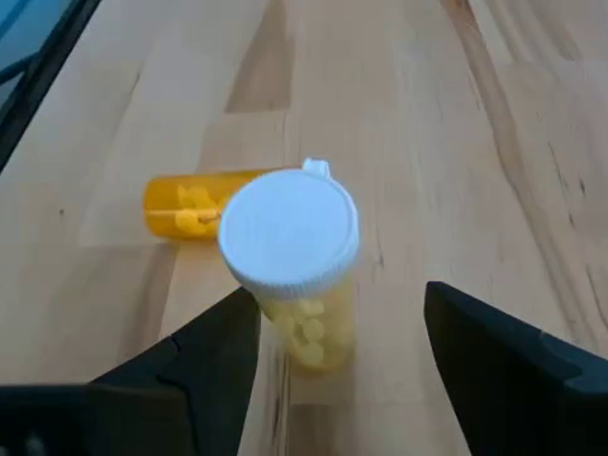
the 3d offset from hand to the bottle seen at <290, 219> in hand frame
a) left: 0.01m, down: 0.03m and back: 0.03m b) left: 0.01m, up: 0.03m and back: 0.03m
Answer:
b)
